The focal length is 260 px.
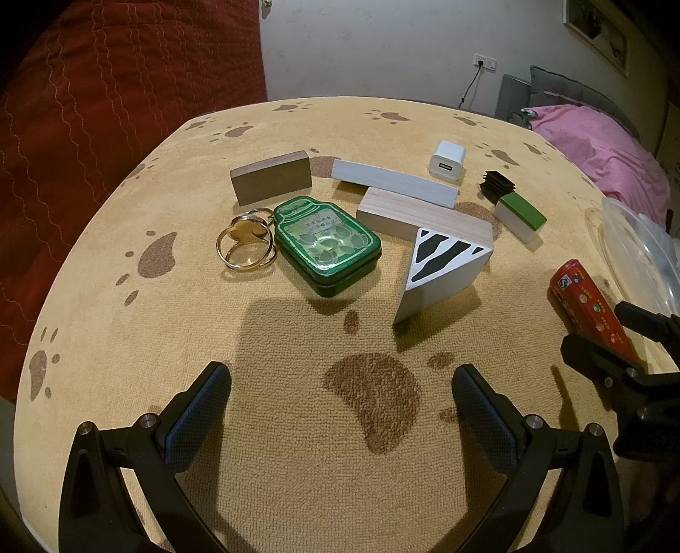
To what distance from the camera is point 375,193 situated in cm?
16.7

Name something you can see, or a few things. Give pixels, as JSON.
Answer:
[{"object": "dark cord", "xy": [467, 89]}]

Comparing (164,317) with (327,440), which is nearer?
(327,440)

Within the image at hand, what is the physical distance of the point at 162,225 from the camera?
0.174 m

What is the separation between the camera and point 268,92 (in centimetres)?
122.6

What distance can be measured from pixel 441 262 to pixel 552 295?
0.342 feet

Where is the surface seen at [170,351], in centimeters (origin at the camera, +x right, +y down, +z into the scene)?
(-8.9, 3.2, 11.3)

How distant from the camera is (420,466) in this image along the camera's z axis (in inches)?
3.39

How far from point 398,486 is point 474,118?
0.536 metres

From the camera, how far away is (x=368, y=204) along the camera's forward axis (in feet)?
0.523

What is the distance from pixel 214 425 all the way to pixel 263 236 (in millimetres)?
110

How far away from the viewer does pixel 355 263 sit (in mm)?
126

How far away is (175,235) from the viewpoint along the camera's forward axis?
0.545 ft

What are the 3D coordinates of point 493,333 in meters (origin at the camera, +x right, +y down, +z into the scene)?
(0.081, 0.024, 0.122)

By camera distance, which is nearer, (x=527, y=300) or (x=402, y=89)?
(x=527, y=300)

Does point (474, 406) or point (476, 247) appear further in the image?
point (476, 247)

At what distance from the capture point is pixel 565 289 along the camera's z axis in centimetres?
12.2

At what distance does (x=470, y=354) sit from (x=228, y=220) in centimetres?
17.7
